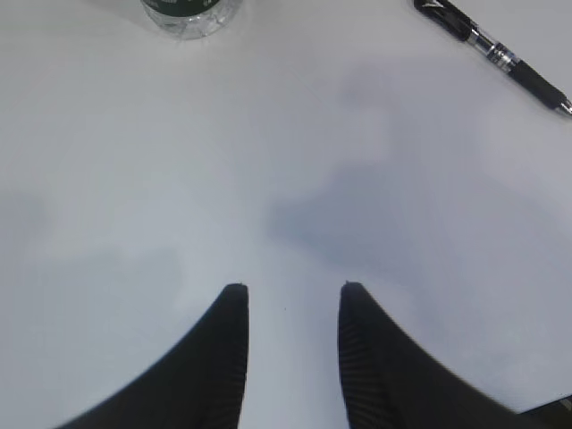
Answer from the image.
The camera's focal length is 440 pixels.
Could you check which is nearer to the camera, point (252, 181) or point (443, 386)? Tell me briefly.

Looks like point (443, 386).

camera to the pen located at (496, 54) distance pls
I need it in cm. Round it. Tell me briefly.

About 29 centimetres from the camera.

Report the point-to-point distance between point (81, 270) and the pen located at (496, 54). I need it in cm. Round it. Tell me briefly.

Best guess: 30 centimetres.

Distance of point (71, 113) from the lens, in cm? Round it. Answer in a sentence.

The camera is 28 centimetres from point (71, 113).

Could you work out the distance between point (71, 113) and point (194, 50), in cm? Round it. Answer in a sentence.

They're about 9 centimetres apart.

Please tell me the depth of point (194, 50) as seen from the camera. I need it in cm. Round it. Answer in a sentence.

It's 30 centimetres away.

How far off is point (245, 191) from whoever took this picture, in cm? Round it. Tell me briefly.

Maybe 27 centimetres.

